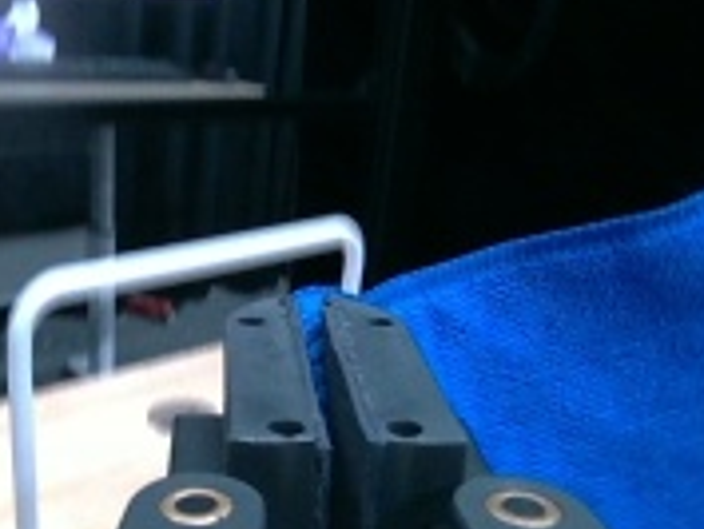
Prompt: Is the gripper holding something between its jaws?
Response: Yes, it is.

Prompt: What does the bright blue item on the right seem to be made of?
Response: It seems to be made of soft woven fabric, like a towel.

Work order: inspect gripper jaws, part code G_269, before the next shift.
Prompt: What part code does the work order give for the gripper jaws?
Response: The work order gives the part code G_269.

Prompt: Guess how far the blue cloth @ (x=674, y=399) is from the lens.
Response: 0.8ft

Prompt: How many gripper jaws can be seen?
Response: There are two gripper jaws.

